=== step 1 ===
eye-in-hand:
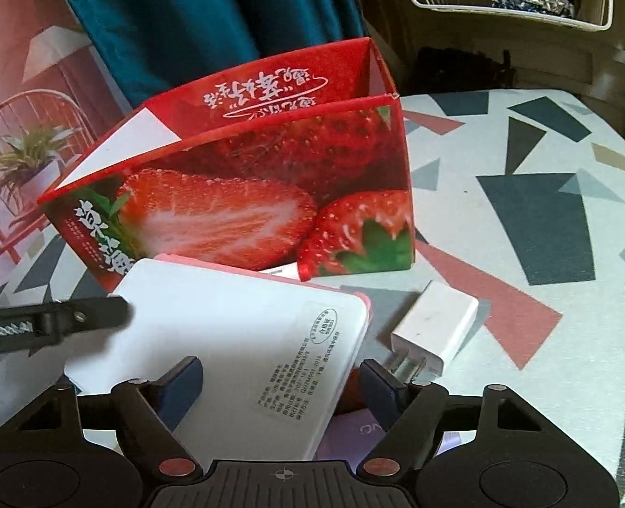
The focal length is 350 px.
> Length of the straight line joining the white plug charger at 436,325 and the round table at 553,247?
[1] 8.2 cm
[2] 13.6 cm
[2] 13.6 cm
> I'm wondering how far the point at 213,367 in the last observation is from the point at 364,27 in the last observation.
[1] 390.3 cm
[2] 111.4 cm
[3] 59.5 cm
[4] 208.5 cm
[3] 59.5 cm
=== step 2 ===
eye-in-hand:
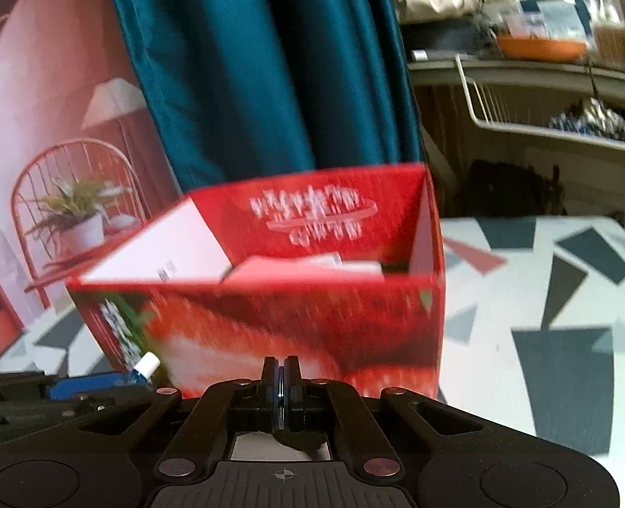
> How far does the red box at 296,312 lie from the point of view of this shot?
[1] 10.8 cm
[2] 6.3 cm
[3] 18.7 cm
[3] 18.7 cm
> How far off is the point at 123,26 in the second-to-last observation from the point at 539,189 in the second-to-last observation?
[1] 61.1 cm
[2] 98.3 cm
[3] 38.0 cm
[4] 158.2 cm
[1] 61.1 cm
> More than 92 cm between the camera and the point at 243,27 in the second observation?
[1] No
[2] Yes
[1] No
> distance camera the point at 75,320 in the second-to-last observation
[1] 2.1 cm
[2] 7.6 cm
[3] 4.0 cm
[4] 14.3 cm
[4] 14.3 cm
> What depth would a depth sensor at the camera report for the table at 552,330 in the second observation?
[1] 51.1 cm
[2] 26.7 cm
[2] 26.7 cm
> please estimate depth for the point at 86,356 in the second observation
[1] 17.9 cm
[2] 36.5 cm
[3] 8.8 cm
[2] 36.5 cm
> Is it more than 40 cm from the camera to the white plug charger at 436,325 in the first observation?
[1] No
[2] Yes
[1] No
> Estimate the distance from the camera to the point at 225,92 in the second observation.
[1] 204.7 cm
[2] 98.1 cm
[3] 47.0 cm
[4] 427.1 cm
[3] 47.0 cm
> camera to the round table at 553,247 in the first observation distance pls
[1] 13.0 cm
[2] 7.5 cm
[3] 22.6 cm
[3] 22.6 cm
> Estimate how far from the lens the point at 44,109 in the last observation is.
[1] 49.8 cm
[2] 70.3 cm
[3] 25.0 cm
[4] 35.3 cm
[2] 70.3 cm
